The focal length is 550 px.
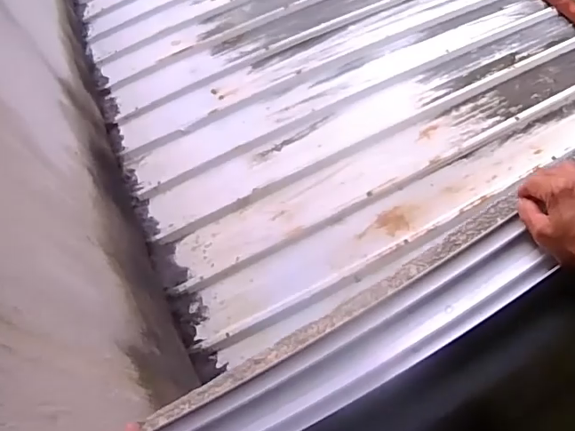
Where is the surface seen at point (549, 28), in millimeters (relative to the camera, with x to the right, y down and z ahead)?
(1101, -793, 2049)

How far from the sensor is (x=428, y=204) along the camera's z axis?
1.811m

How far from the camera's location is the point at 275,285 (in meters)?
1.728

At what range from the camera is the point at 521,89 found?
198.3cm

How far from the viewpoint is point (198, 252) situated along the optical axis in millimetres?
1857

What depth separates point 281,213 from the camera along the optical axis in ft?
6.323

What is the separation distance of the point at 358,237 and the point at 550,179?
1.361 m

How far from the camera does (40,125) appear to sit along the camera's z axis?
4.565 ft

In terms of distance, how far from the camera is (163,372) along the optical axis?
1.330 metres

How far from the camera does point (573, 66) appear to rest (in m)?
1.970

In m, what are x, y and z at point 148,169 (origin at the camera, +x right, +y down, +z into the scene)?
(-0.536, -0.169, 2.053)

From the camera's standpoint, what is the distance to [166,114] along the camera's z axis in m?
2.176

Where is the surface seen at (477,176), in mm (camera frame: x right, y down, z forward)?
(665, -133, 1845)
